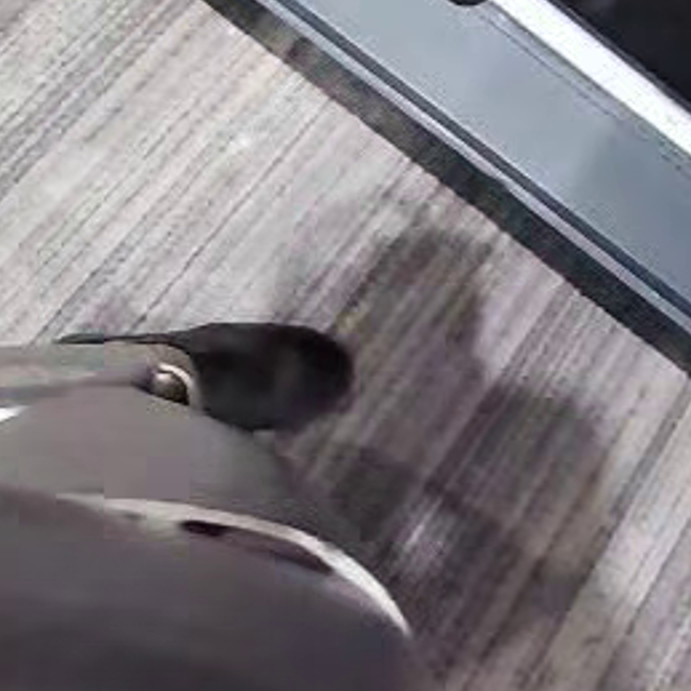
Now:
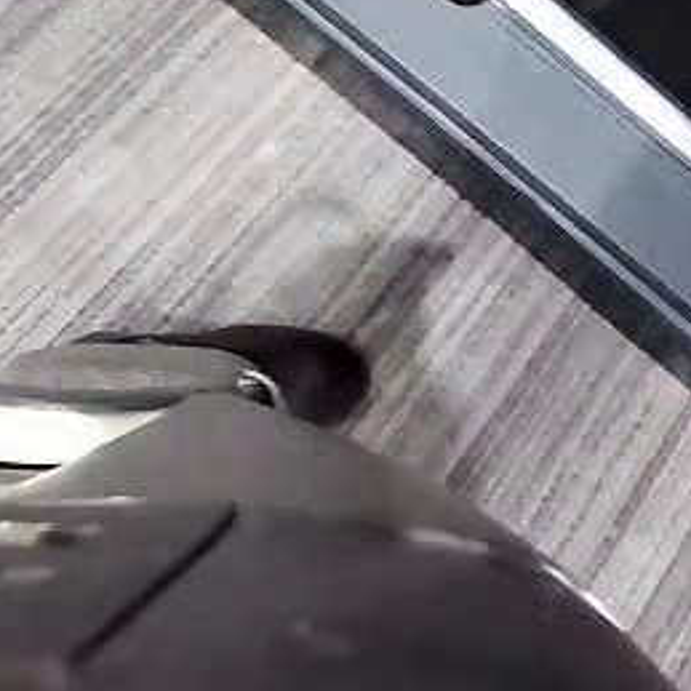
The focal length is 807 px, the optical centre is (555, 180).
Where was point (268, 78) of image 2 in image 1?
[240, 71]
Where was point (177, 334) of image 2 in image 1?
[152, 334]
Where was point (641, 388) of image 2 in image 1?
[636, 372]
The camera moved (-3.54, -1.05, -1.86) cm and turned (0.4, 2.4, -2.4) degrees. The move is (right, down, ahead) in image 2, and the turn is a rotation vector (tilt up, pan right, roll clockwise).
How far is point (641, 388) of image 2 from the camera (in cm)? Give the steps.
Same point in image 1: (636, 372)
Lens distortion: small
Corrected for the turn = (636, 372) rotated by (-0.4, -2.4, 2.4) degrees = (594, 380)
Shift in x = 594 - 641 = -47 px
Pixels from centre = 594 - 555 = 39 px
Depth = (focal length × move right - pixels from centre × move ahead) / shift = (807 × (-3.54) - 39 × (-1.86)) / (-47) = (-2856.78 - (-72.54)) / (-47) = -2784.24 / (-47) = 59.2 cm
